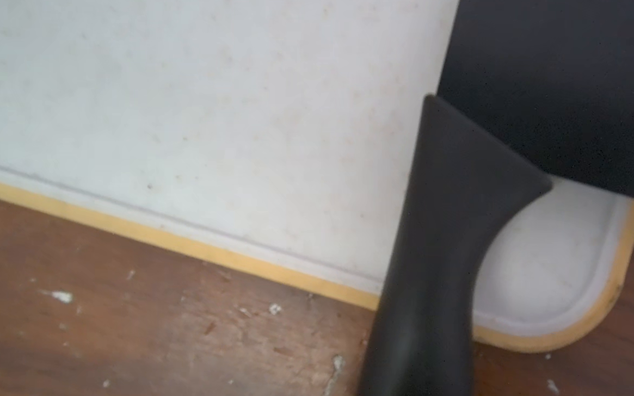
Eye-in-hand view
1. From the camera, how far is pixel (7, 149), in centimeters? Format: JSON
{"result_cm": 13.1}
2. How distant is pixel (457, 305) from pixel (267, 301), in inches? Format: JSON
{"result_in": 2.2}
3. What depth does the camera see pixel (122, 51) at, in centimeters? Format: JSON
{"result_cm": 12.4}
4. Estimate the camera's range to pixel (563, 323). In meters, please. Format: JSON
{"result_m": 0.089}
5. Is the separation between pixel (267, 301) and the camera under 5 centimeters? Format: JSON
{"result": false}
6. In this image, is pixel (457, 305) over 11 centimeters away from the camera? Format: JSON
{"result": false}
